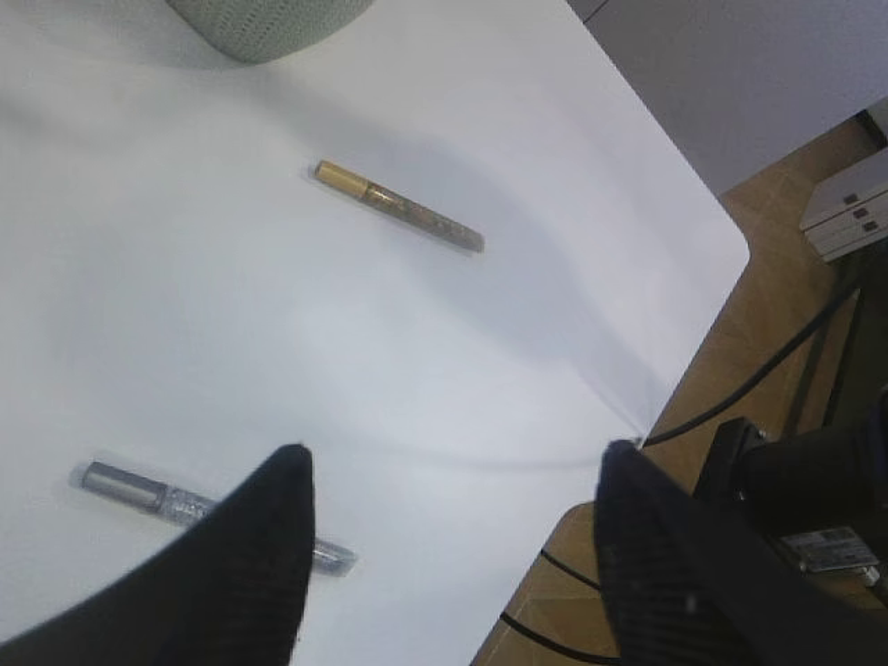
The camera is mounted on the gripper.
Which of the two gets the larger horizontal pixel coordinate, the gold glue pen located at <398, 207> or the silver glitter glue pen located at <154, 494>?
The gold glue pen.

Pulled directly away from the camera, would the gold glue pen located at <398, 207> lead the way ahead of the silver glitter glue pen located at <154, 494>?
Yes.

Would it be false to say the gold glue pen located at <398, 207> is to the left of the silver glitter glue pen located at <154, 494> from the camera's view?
Yes.

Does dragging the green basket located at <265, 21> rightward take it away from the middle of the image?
No.

